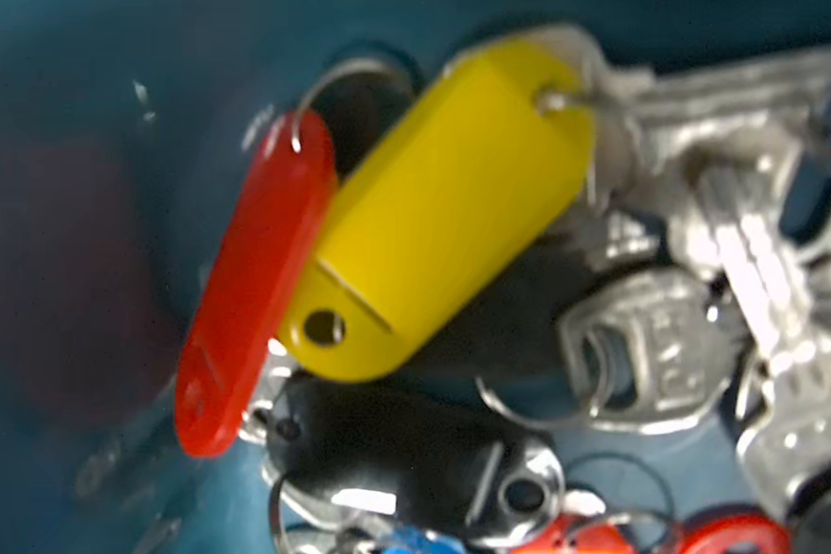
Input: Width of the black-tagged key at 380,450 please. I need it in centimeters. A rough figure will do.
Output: My estimate is 2cm.
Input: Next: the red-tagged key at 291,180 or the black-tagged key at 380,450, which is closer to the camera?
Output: The red-tagged key sits closer.
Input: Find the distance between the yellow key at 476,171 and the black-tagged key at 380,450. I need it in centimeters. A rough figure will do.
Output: roughly 5cm
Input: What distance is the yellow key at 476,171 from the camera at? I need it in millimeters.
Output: 71mm from the camera.
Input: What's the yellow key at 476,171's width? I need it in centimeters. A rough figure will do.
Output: Maybe 2cm.
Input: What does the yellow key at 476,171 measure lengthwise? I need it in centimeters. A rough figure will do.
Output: Best guess, 5cm.
